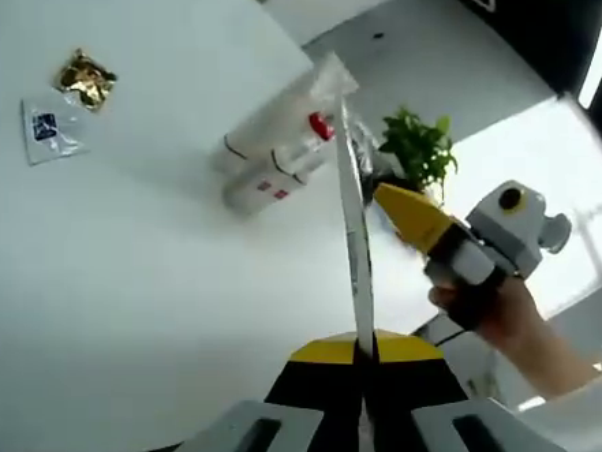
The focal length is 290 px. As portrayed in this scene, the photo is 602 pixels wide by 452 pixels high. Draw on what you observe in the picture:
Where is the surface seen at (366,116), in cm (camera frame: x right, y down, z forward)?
(62.4, -108.0, 265.8)

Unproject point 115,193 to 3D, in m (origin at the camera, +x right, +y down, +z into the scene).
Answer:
(-0.157, -0.024, 0.204)

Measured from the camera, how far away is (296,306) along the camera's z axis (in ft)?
1.140

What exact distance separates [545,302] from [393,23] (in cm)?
327.4

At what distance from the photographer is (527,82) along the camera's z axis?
184.0cm

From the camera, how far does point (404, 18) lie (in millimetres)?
2552

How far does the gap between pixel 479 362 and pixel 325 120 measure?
1755mm

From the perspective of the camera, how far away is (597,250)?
1.387 m

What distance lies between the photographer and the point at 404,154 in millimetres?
961

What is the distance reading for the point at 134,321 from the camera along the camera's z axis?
177 millimetres

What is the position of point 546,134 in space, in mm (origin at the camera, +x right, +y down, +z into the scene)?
(2100, -790, 1739)

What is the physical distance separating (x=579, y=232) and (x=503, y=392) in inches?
56.77

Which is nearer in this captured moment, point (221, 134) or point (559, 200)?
point (221, 134)

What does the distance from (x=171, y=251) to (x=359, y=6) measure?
2.971m

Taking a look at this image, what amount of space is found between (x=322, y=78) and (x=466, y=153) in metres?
2.375

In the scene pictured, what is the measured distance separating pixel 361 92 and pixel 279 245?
9.147ft

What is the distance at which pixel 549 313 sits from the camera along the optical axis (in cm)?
156.0

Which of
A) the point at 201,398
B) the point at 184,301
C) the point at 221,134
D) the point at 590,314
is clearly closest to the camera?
the point at 201,398

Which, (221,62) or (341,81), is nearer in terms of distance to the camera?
(341,81)

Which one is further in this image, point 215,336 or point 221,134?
point 221,134

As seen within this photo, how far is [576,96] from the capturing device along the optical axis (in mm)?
1540

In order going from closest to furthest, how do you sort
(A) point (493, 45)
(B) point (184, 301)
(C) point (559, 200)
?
(B) point (184, 301)
(C) point (559, 200)
(A) point (493, 45)

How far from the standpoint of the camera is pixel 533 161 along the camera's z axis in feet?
5.915
